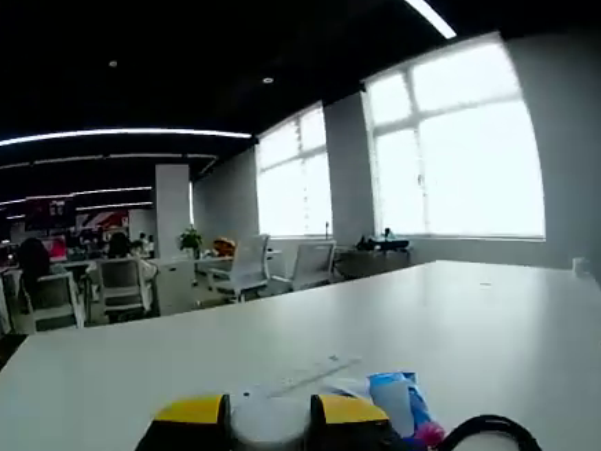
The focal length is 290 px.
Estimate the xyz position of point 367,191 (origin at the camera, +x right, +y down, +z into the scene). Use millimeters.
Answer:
(760, -387, 3219)

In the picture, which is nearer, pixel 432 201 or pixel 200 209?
pixel 432 201

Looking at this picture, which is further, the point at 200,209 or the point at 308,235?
the point at 200,209

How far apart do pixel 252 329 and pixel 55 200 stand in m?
3.20

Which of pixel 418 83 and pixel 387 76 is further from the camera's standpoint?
pixel 387 76

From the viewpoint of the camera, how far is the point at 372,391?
26.2 centimetres

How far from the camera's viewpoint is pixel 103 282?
2.27 metres

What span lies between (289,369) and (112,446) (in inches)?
13.45

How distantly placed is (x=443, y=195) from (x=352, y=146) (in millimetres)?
1340

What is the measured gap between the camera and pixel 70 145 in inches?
147.97

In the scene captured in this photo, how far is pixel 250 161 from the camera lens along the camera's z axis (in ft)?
17.95

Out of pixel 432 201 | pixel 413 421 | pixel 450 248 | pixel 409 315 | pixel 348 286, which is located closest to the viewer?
pixel 413 421

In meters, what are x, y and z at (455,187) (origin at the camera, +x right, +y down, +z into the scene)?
(1.393, -0.370, 2.335)

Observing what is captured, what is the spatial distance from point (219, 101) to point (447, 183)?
3.18 meters

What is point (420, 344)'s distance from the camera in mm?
554

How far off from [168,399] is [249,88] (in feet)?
12.76

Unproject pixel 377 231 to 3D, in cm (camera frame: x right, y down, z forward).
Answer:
(84.3, 5.7, 311.6)

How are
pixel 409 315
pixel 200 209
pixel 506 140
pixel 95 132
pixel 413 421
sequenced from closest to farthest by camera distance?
pixel 413 421
pixel 409 315
pixel 506 140
pixel 95 132
pixel 200 209

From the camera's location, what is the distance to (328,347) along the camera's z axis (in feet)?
1.94

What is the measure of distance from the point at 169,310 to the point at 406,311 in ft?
9.04

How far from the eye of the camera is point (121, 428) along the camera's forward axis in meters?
0.27

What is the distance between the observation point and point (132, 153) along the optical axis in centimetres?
490.8

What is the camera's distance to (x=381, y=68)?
2894 mm
